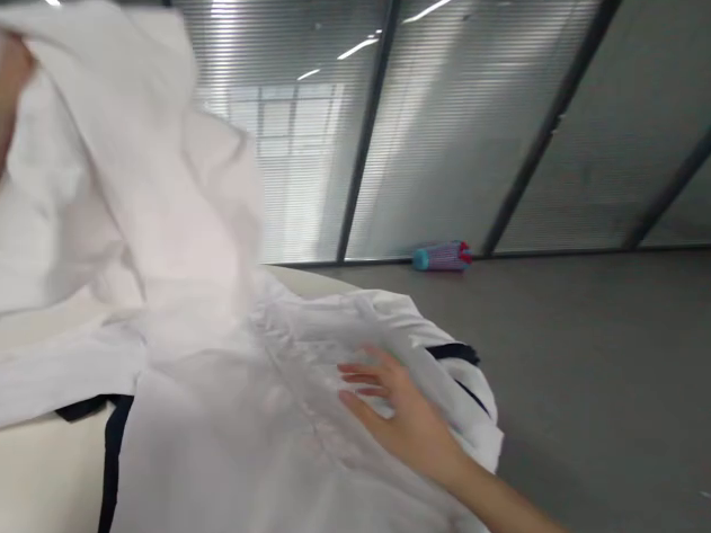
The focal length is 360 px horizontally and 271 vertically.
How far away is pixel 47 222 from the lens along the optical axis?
0.152m

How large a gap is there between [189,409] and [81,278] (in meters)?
0.303

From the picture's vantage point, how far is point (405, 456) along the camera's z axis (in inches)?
13.15

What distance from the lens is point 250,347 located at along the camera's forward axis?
0.521 m

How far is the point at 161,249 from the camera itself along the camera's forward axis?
0.737ft

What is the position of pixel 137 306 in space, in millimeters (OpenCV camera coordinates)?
(-170, 42, 251)

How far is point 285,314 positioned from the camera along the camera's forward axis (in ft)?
2.037

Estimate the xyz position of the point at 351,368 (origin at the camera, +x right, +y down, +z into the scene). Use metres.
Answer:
(-0.004, 0.147, 0.413)

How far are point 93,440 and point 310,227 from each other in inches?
267.69

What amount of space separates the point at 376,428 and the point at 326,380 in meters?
0.153

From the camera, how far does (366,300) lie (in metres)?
0.725

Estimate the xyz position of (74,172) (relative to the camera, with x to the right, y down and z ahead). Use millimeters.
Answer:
(-154, -75, 168)

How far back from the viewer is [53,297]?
149mm

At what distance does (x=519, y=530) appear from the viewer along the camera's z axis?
304 mm

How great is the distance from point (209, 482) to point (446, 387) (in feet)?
1.051

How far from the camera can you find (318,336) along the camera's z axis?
57.9 centimetres

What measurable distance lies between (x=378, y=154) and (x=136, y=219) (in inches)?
115.84
